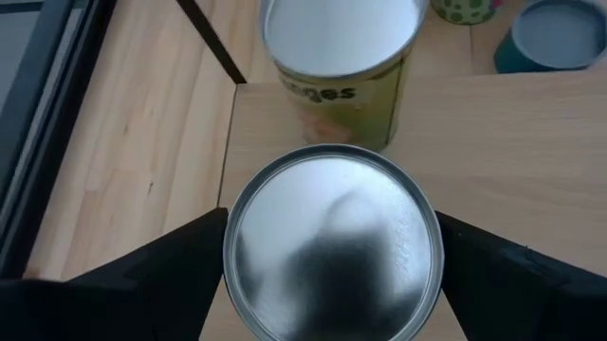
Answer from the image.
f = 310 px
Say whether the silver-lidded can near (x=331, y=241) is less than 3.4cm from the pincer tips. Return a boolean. true
